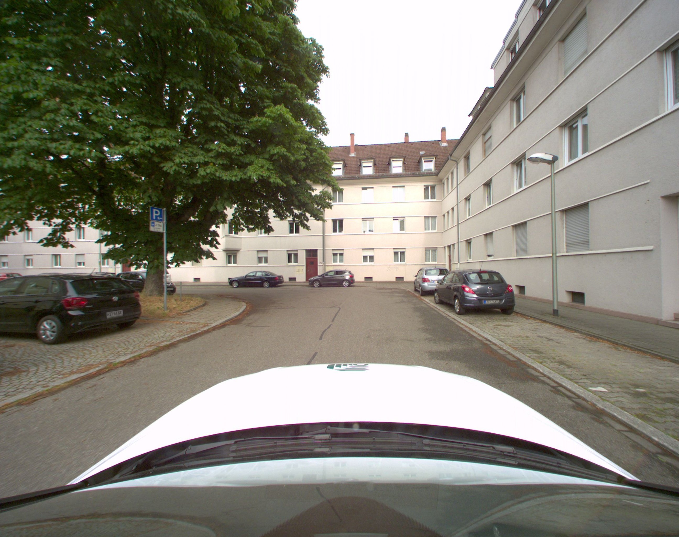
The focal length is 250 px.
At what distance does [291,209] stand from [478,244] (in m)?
11.8

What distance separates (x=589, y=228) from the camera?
7.83 metres

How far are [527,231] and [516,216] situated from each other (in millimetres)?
1141

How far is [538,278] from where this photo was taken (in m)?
10.3

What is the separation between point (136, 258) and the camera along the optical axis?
9596mm

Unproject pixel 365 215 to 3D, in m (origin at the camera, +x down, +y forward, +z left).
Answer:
(-5.03, 25.20, -2.06)

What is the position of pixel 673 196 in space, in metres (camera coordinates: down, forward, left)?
(-1.63, 5.94, -7.70)

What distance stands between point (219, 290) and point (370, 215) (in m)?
15.0

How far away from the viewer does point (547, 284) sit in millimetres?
9686

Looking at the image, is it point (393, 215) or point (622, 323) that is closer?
point (622, 323)

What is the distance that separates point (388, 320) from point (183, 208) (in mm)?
9983

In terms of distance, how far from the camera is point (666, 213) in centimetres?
598

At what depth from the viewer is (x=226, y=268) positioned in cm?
2679

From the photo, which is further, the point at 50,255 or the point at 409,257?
the point at 50,255

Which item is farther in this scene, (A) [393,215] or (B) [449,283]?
(A) [393,215]

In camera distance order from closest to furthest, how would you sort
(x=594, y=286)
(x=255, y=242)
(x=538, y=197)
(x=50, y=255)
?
(x=594, y=286), (x=538, y=197), (x=255, y=242), (x=50, y=255)

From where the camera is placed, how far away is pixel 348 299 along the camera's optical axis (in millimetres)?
12149

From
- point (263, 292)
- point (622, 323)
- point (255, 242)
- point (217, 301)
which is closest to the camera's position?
point (622, 323)

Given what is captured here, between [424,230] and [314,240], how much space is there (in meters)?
10.9

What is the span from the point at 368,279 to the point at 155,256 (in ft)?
60.0

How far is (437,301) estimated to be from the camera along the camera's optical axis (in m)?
10.6

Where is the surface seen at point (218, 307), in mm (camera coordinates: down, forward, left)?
(1563, 9932, 4932)

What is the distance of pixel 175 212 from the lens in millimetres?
10505
